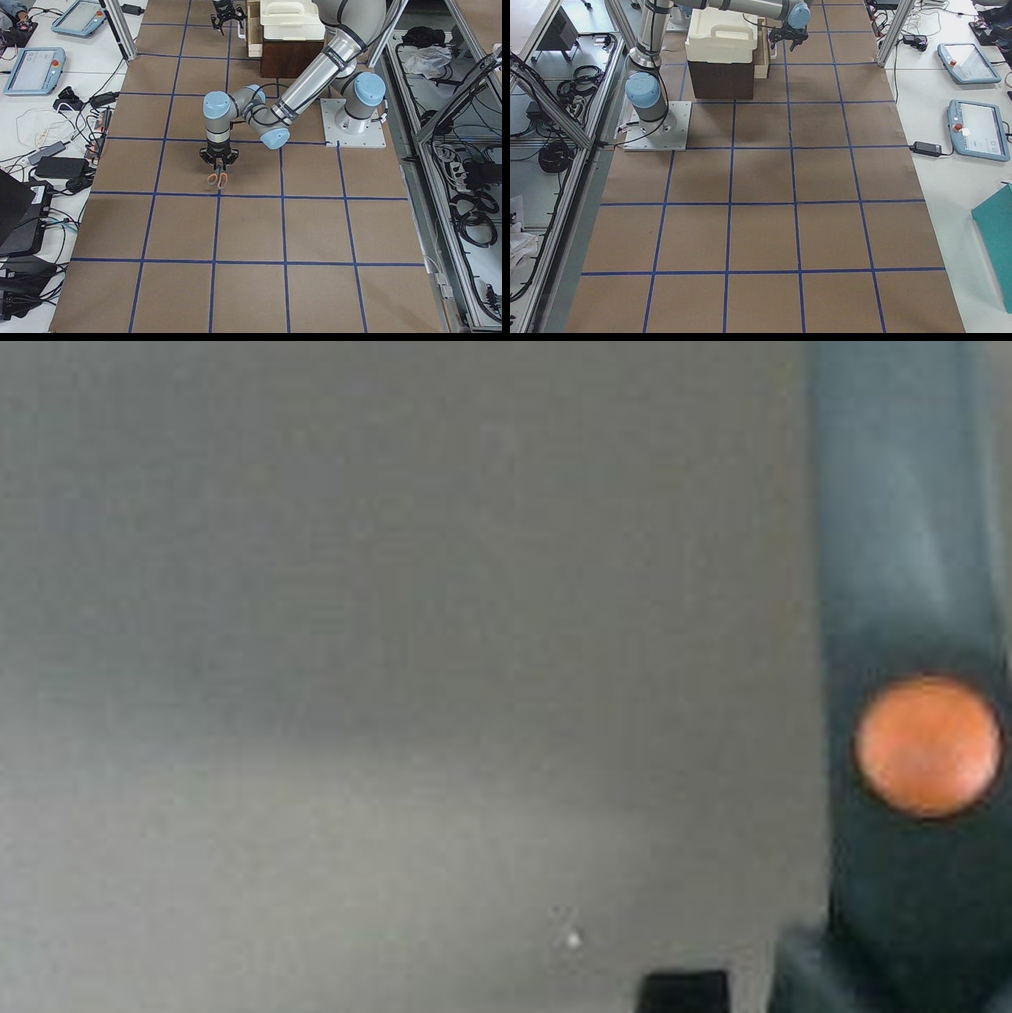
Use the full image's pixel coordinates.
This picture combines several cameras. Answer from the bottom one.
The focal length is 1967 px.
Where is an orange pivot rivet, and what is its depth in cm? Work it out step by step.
Position in the image: (925, 738)
Edges: (928, 674), (928, 819)
Apparent size = 819 - 674 = 145 px
Physical size ≈ 1.1 cm
Depth = focal length × physical size / apparent size = 1967 × 1.1 / 145 = 14.9 cm
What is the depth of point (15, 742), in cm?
20.2
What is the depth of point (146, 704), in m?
0.201
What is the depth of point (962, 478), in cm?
13.7
